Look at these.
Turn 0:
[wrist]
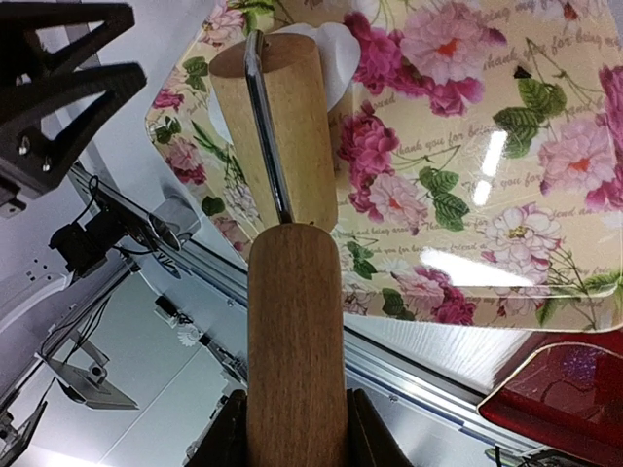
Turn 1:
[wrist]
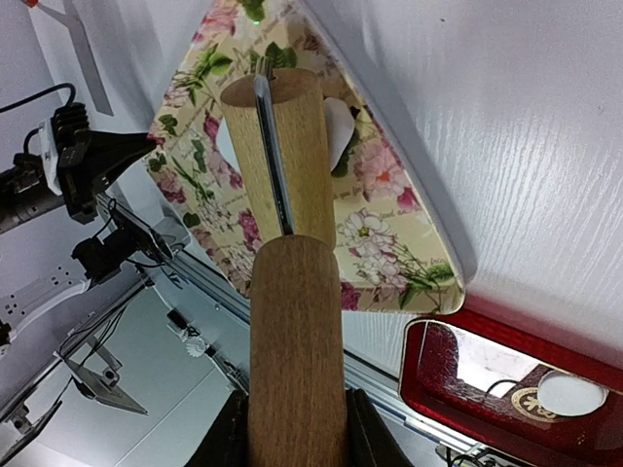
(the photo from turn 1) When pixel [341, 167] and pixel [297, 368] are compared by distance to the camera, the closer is pixel [297, 368].
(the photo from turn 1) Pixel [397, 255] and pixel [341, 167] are 63mm apart.
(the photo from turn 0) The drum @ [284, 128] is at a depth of 112mm.
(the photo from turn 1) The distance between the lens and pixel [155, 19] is 198mm.
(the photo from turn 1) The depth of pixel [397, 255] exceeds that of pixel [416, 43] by 86mm.
